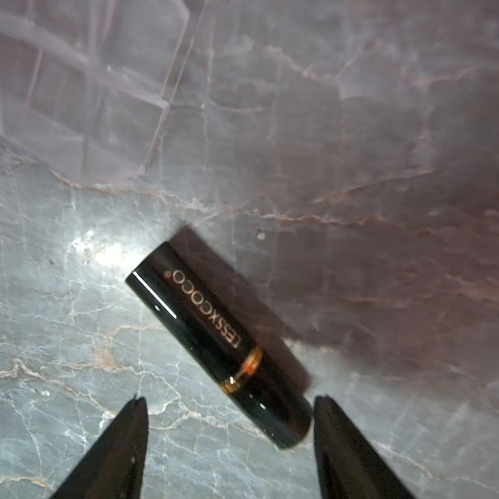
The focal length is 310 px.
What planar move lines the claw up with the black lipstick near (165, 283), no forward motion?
Left: 2.1 centimeters, up: 3.1 centimeters
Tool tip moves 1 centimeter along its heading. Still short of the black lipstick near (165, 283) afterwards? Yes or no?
Yes
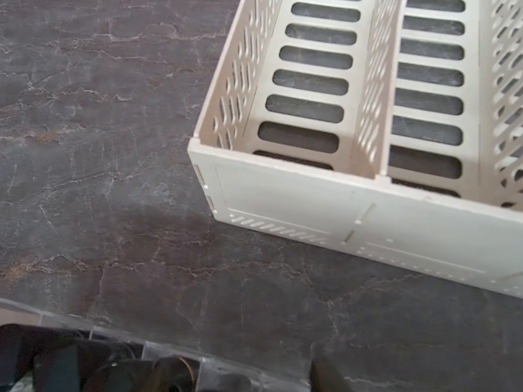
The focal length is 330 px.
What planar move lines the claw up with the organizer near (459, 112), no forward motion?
Right: 15.9 centimeters, up: 2.9 centimeters
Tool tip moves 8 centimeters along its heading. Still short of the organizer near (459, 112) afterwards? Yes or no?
Yes
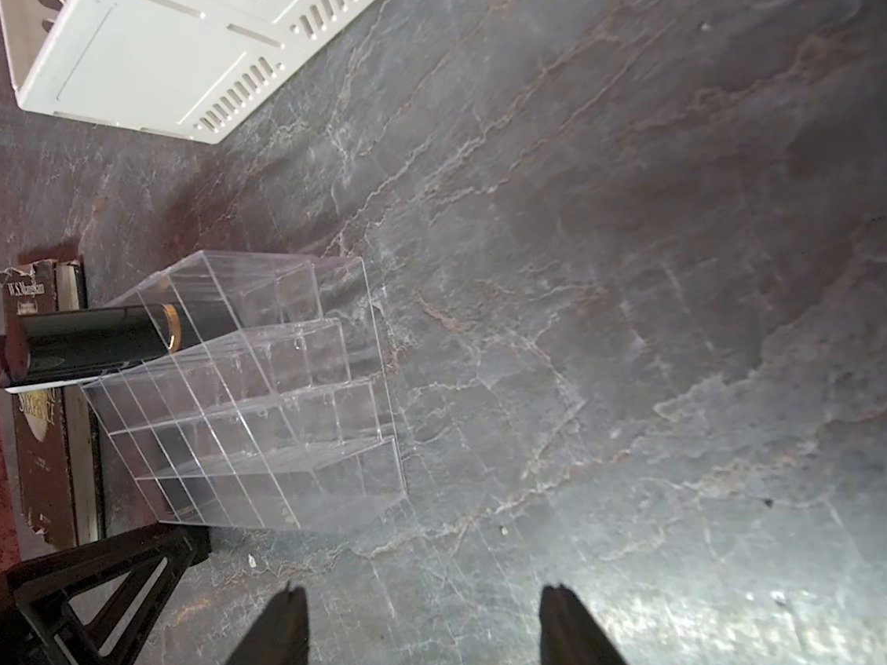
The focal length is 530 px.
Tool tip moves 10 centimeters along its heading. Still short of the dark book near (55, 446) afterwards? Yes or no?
Yes
